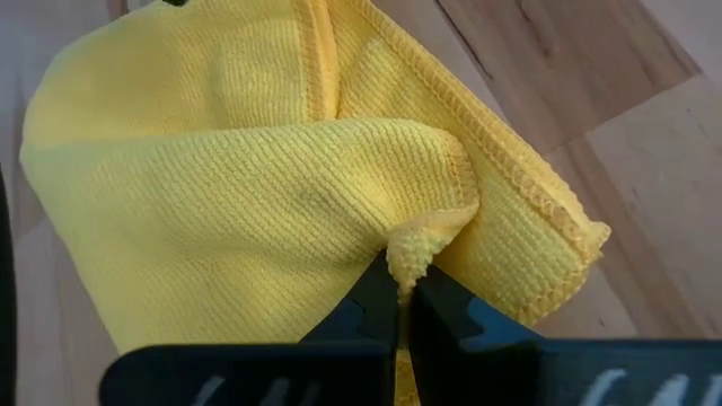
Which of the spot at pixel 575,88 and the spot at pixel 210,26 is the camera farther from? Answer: the spot at pixel 210,26
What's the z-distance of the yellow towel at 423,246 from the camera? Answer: 0.091 metres
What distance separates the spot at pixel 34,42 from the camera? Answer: 0.211 metres
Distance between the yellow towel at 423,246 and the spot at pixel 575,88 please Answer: 0.060 metres
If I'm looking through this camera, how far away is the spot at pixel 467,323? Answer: 0.064 metres
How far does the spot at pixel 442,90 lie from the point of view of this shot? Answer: 0.105 metres
